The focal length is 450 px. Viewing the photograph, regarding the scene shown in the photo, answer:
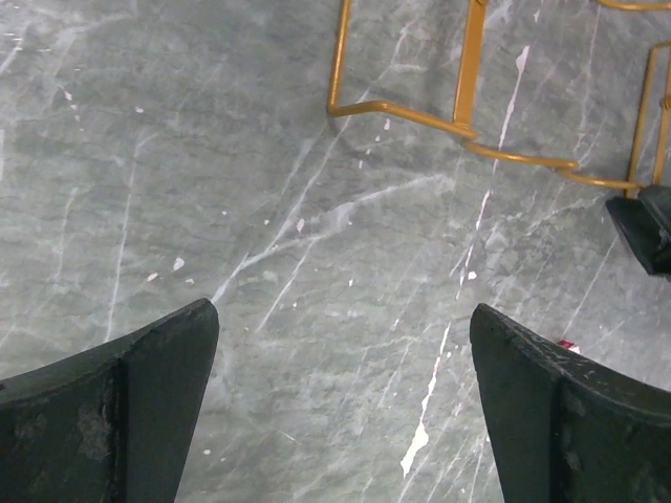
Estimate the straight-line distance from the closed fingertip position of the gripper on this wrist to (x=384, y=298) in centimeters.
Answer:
14.1

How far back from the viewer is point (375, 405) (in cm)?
29.5

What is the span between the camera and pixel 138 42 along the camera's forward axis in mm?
201

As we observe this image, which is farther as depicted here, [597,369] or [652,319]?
[652,319]

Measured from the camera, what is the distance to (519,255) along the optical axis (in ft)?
1.16

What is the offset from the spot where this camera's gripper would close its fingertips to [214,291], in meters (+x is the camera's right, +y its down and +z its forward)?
(-0.063, 0.002, 0.082)

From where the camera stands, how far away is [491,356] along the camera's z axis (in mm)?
121

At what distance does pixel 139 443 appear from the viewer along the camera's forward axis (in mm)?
99

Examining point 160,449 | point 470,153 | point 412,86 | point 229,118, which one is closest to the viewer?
point 160,449

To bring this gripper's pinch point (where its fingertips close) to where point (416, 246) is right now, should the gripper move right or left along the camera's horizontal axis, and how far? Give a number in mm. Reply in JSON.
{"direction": "right", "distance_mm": 51}

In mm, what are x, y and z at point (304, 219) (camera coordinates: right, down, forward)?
(-17, -18, 252)

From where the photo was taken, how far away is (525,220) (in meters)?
0.35

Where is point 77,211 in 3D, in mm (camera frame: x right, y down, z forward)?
(-110, -17, 197)

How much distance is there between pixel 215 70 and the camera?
0.22 m

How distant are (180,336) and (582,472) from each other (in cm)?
9.5

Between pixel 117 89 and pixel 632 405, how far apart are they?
0.701 feet

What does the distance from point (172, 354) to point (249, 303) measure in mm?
126

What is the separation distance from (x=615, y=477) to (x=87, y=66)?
0.22 metres

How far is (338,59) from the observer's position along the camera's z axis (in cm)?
24.8

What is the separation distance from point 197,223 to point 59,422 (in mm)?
157

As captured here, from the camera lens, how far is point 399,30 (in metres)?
0.27

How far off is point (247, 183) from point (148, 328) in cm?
13.1

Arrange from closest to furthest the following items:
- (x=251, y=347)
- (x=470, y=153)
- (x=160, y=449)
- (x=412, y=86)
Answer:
1. (x=160, y=449)
2. (x=251, y=347)
3. (x=412, y=86)
4. (x=470, y=153)

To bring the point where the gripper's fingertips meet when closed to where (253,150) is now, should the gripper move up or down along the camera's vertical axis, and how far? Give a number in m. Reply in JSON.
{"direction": "up", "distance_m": 0.070}

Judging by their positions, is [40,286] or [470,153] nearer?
[40,286]

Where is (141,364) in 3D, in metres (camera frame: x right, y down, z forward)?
(-0.042, 0.024, 0.099)

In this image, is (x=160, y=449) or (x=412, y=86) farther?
(x=412, y=86)
